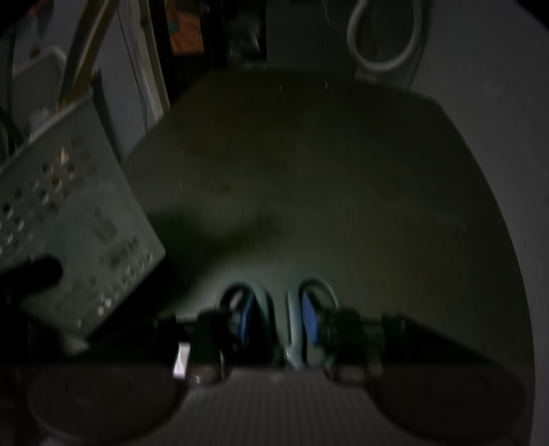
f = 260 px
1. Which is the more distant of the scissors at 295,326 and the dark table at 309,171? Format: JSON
{"result": "dark table"}
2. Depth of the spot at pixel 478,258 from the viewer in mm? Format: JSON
{"result_mm": 202}
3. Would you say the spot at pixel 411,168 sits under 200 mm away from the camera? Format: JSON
{"result": false}
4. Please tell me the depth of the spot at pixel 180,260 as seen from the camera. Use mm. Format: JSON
{"result_mm": 199}
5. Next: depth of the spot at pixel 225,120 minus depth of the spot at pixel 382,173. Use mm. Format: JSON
{"result_mm": 60}
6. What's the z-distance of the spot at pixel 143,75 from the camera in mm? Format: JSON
{"result_mm": 700}
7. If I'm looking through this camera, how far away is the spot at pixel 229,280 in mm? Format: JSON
{"result_mm": 189}
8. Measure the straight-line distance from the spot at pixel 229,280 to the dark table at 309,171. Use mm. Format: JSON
{"result_mm": 145}
